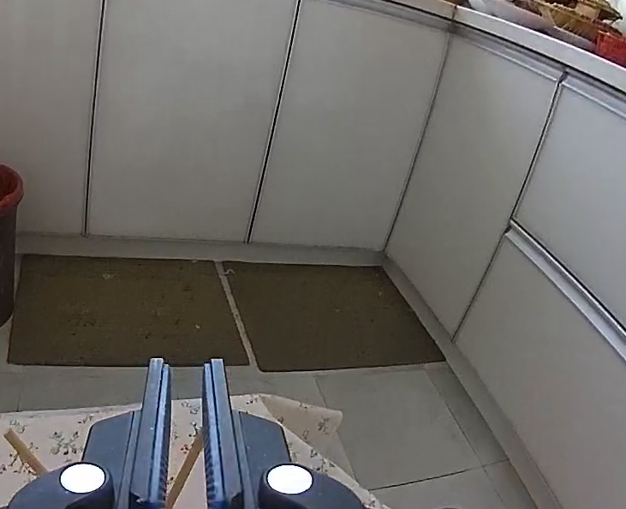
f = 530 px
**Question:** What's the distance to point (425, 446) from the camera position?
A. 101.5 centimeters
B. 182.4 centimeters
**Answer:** A. 101.5 centimeters

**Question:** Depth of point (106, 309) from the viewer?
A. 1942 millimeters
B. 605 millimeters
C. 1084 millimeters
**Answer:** C. 1084 millimeters

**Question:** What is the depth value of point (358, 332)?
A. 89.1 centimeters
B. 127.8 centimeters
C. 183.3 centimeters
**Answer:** B. 127.8 centimeters

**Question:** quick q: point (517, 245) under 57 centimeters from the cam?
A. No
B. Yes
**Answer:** A. No

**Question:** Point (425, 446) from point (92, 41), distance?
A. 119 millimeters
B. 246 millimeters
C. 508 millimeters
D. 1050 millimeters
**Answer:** D. 1050 millimeters

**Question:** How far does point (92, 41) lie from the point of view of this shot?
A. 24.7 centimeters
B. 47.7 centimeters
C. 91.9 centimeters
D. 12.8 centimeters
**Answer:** C. 91.9 centimeters

